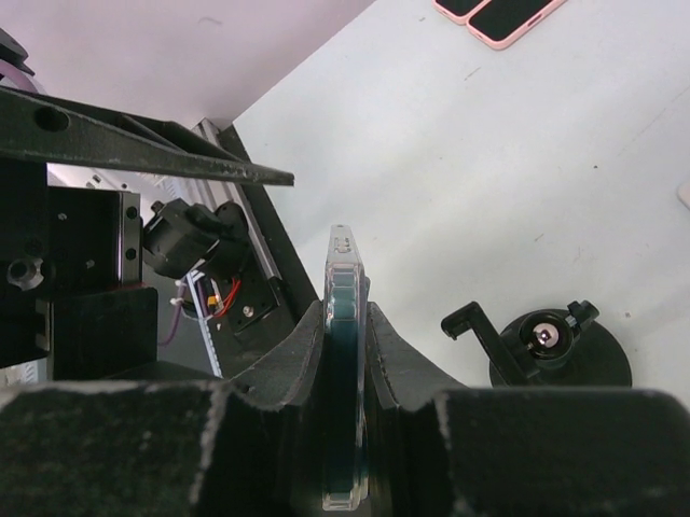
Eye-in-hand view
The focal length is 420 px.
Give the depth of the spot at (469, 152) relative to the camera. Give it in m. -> In camera coordinates, the spot at (469, 152) has a depth of 0.488 m.
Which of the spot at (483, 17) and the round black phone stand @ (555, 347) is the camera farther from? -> Of the spot at (483, 17) and the round black phone stand @ (555, 347), the one with the larger depth is the spot at (483, 17).
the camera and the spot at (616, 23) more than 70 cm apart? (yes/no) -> no
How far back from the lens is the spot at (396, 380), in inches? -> The estimated depth of the spot at (396, 380) from the camera is 3.1 in.
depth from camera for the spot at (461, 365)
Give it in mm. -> The spot at (461, 365) appears at a camera distance of 410 mm.
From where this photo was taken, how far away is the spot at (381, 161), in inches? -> The spot at (381, 161) is at a depth of 21.3 in.
